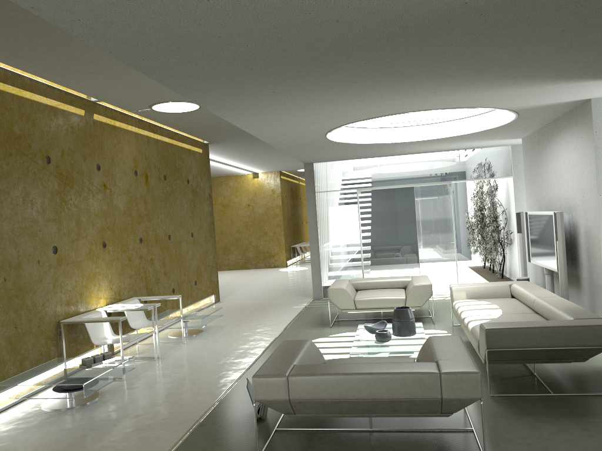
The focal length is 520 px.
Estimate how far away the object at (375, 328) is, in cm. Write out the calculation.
Edges: (364, 328), (387, 323)
Real span ~ 26.8 cm
Apparent span = sqrt((387 - 364)**2 + (328 - 323)**2) = 24 px
Depth = focal length * real span / apparent span = 520 * 26.8 / 24 = 580.7 cm
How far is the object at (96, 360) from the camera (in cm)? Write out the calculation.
Edges: (81, 364), (112, 356)
Real span ~ 32.1 cm
Apparent span = sqrt((112 - 81)**2 + (364 - 356)**2) = 32 px
Depth = focal length * real span / apparent span = 520 * 32.1 / 32 = 521.6 cm
